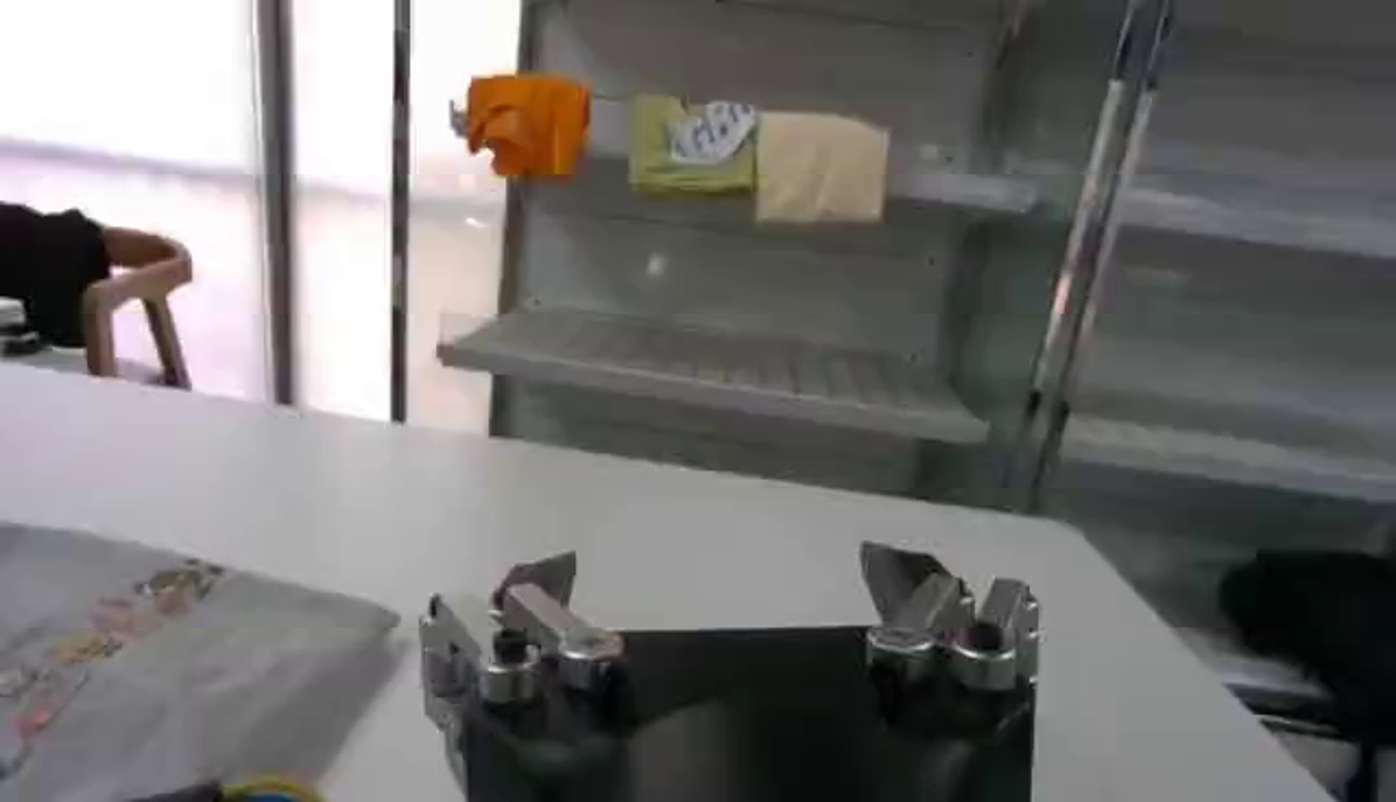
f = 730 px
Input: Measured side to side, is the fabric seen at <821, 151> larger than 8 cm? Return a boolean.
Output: True
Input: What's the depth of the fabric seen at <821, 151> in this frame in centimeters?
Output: Maybe 105.4 cm.
